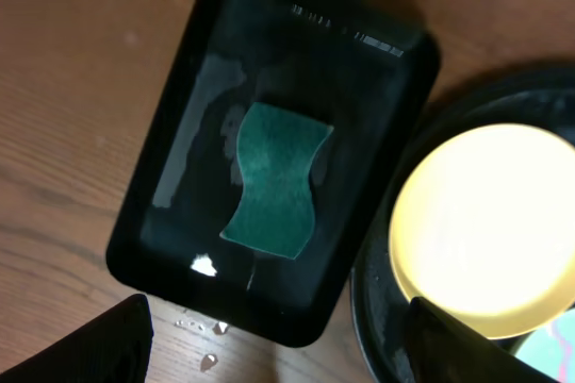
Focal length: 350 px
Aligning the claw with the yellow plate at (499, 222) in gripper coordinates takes 20.0 cm to the right and 8.9 cm down.
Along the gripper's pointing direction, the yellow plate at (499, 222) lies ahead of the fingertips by 19.5 cm.
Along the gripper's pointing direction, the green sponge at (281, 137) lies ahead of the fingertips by 19.1 cm.
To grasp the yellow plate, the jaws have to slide right.
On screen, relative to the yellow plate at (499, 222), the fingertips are lower.
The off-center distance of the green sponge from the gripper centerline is 0.3 cm to the right.
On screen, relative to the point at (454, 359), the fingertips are higher.
